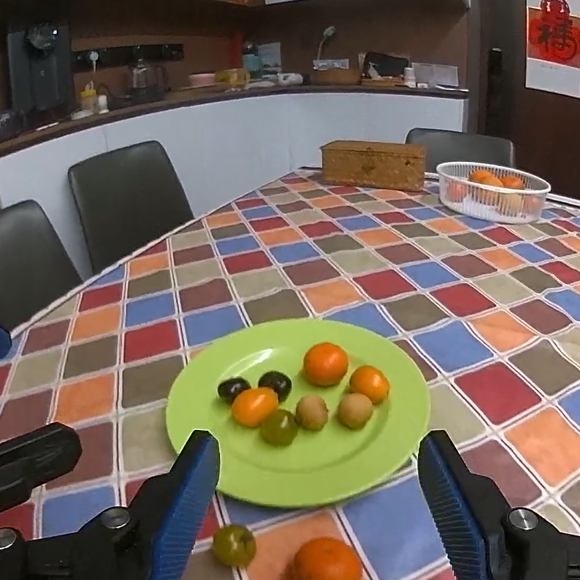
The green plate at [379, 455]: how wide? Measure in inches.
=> 8.5 inches
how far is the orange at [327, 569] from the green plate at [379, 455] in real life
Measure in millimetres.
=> 104 millimetres
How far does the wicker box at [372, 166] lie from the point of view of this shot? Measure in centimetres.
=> 93.6 centimetres
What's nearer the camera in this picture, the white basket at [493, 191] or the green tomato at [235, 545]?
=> the green tomato
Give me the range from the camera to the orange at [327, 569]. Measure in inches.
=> 7.9 inches
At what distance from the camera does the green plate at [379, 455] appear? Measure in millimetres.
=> 287 millimetres
